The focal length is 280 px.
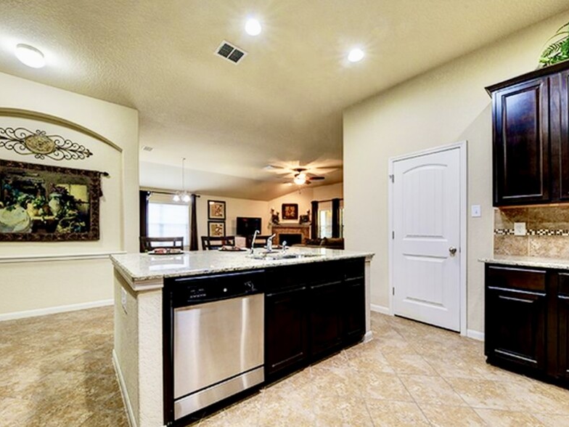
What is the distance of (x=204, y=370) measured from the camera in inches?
65.0

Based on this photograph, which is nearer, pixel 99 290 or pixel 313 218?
pixel 99 290

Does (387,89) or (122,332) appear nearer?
(122,332)

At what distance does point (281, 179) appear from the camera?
9.75 meters

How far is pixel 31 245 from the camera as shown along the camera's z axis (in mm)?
3432

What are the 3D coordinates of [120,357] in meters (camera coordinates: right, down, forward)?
(-1.18, 1.04, 1.94)

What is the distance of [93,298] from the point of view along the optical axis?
12.6ft

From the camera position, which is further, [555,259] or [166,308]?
[555,259]

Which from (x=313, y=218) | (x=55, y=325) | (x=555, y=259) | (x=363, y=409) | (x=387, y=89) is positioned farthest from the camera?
(x=313, y=218)

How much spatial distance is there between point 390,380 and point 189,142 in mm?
5379

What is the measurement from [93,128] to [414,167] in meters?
4.34

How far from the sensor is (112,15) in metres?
2.36

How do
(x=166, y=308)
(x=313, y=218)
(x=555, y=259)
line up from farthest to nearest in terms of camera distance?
(x=313, y=218), (x=555, y=259), (x=166, y=308)

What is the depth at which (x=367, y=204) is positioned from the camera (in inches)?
159

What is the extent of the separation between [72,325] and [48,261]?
1040 millimetres

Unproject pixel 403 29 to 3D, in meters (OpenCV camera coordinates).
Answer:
(1.10, -1.73, 2.70)

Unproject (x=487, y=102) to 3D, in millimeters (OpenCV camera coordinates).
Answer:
(2048, -1127, 2979)

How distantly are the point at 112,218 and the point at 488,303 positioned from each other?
4606 mm

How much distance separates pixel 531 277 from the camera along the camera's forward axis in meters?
2.20

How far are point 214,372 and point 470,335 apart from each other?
106 inches

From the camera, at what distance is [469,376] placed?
87.6 inches

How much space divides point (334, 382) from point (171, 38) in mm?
3365

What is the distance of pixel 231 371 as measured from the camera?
1.78 m
